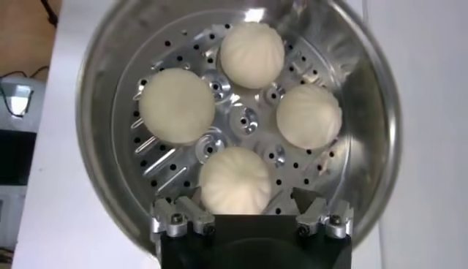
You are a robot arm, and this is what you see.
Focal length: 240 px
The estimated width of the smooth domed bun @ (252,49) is 0.069 metres.
